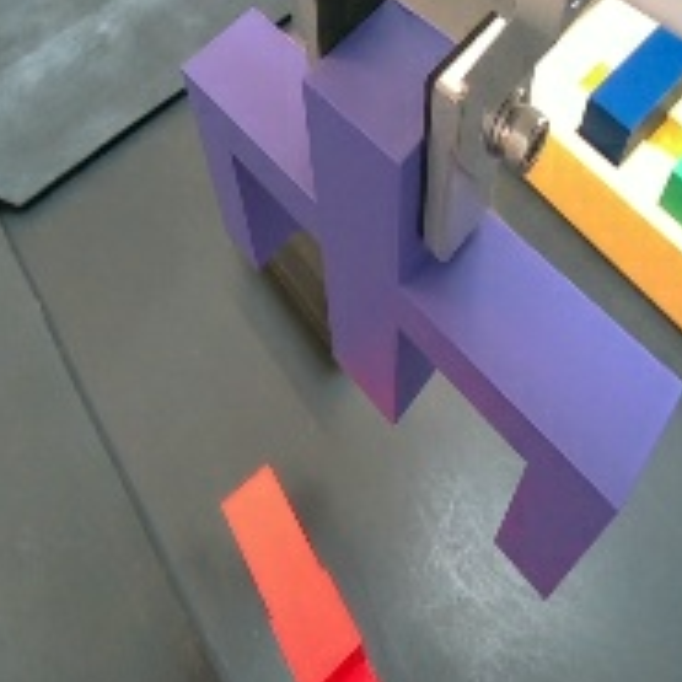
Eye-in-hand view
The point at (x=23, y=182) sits 49.8cm from the camera.
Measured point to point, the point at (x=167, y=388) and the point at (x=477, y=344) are 33.0cm apart.
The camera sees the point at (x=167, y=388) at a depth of 42.8cm.
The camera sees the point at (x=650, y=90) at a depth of 39.7cm.
